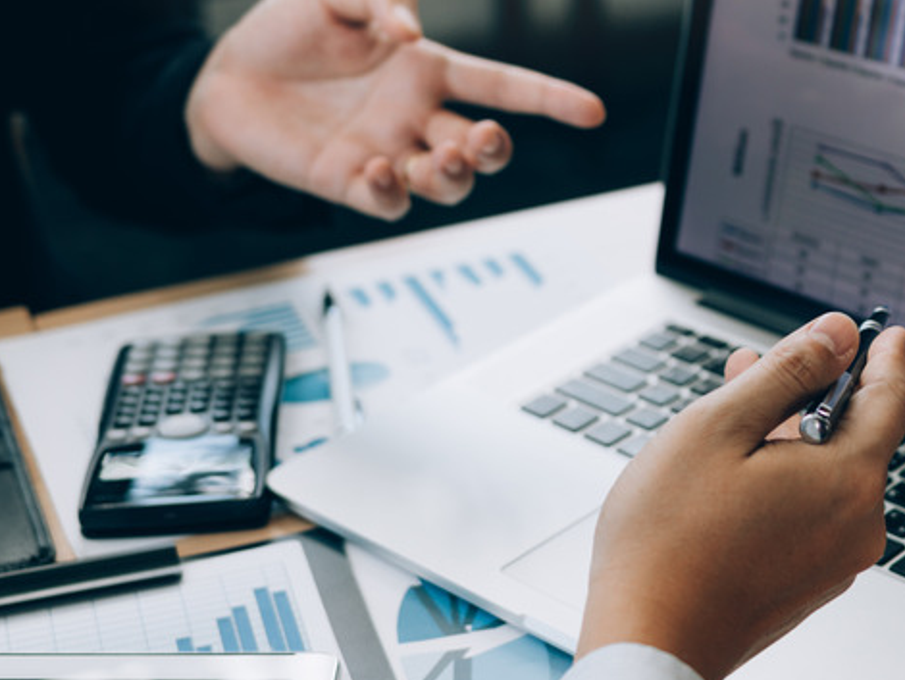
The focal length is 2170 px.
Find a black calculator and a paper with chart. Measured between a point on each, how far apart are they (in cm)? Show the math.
Black calculator: at (185, 436), depth ≈ 88.6 cm
Paper with chart: at (380, 314), depth ≈ 101.8 cm
Gap across the image ≈ 8.2 cm
Depth gap = 101.8 - 88.6 = 13.2 cm
Distance = √(gap across the image² + depth gap²) = √(8.2² + 13.2²) = 15.5 cm
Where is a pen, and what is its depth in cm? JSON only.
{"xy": [47, 582], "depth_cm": 81.2}
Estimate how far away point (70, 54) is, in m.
1.202
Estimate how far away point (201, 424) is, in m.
0.890
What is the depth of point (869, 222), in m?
0.915
